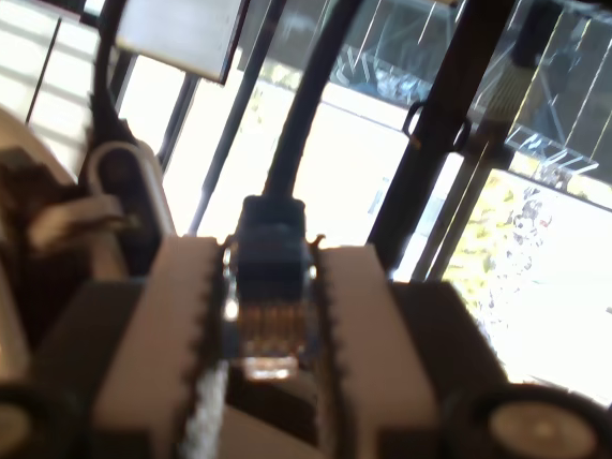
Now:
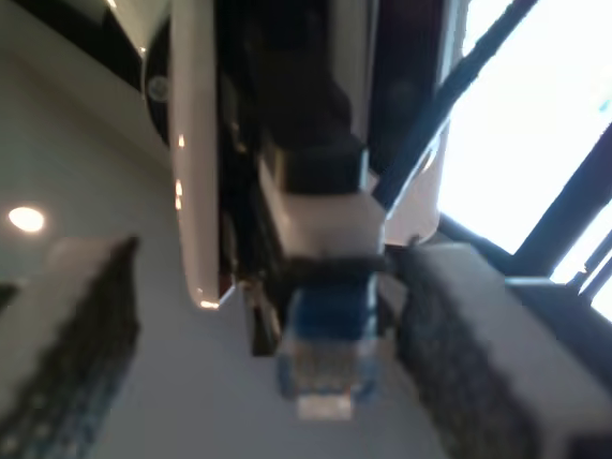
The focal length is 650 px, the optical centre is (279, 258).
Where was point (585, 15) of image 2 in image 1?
[334, 135]
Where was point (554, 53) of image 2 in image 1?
[315, 169]
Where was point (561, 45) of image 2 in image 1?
[319, 162]
